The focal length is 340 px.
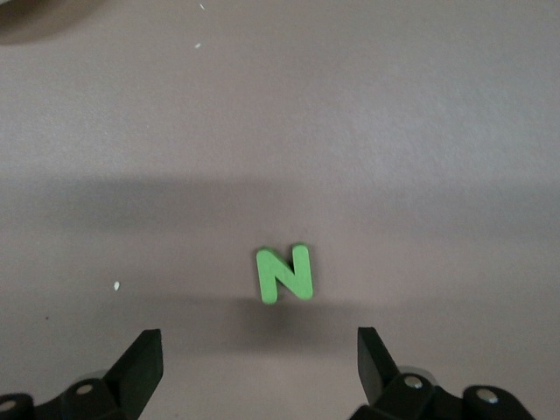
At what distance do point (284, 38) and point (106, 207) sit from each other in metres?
0.139

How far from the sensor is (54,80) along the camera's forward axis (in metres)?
0.188

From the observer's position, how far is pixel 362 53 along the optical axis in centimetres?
18.5

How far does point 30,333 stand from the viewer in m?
0.206

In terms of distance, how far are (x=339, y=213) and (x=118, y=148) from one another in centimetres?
13.2

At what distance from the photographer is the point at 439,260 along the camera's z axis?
0.199 metres

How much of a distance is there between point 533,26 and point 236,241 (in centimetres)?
20.2

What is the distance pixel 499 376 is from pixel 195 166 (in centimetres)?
22.4

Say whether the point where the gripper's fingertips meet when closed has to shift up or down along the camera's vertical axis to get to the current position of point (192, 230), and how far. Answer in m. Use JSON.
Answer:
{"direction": "up", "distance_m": 0.049}

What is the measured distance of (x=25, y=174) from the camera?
19.4 cm

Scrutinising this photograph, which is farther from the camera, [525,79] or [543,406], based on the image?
[543,406]

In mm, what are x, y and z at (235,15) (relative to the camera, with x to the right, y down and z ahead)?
(-25, -107, 183)

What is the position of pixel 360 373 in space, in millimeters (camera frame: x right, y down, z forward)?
(33, 69, 144)

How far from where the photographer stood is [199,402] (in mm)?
211

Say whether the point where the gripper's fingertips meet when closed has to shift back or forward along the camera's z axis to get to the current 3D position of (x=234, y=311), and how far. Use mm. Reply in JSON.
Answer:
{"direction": "forward", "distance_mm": 39}

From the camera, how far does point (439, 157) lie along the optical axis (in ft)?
0.629

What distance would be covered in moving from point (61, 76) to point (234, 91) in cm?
9.7

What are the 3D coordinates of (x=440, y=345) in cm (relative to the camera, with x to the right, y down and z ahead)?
(9.7, 8.2, 20.5)

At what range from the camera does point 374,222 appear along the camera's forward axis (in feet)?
0.644

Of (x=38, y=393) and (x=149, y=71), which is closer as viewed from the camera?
(x=149, y=71)

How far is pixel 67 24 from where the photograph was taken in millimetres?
184

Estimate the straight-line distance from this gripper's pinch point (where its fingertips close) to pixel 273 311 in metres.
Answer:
0.040

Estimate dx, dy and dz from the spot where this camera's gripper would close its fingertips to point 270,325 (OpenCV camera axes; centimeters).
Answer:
(0.4, 0.9, 4.0)

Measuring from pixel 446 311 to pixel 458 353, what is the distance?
0.094ft
